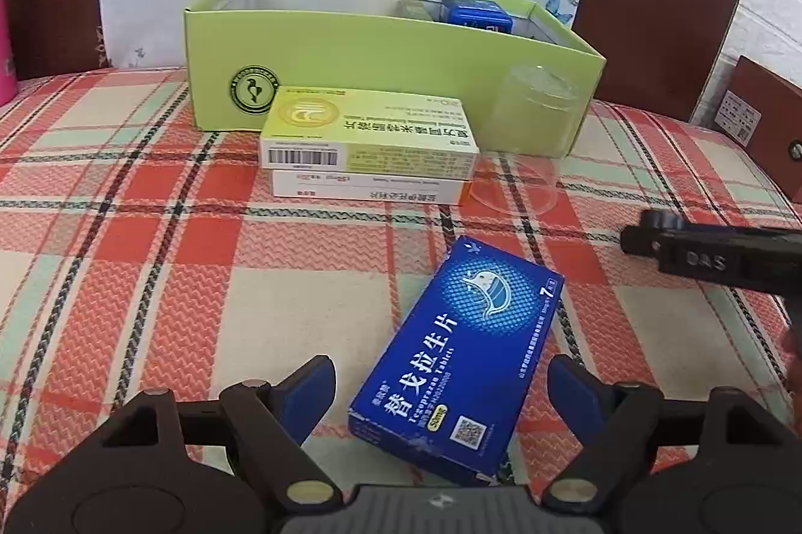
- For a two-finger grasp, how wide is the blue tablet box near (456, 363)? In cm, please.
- My estimate is 5.6cm.
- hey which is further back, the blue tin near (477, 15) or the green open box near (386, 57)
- That's the blue tin.
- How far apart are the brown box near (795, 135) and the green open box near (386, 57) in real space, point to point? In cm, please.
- The distance is about 46.3cm.
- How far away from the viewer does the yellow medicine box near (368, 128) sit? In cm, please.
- Roughly 23.7cm from the viewpoint.
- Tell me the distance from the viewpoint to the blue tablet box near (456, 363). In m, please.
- Close to 0.167m.
